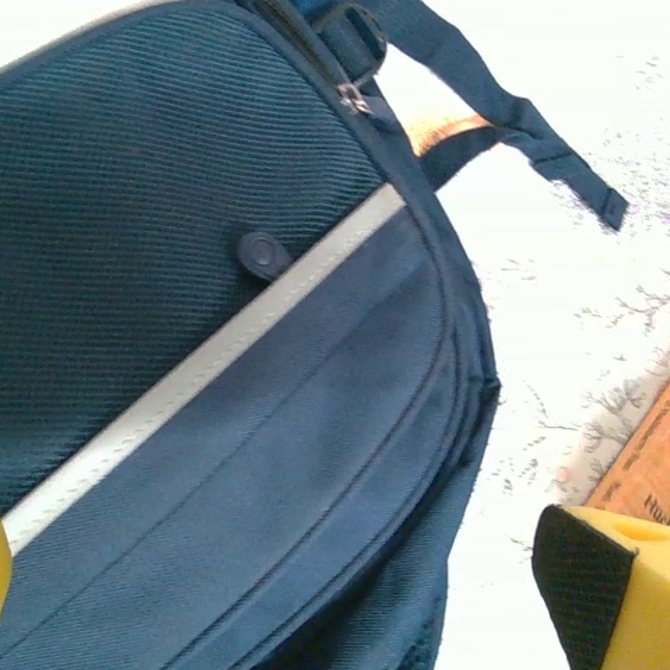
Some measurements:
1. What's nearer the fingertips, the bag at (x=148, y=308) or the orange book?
the bag
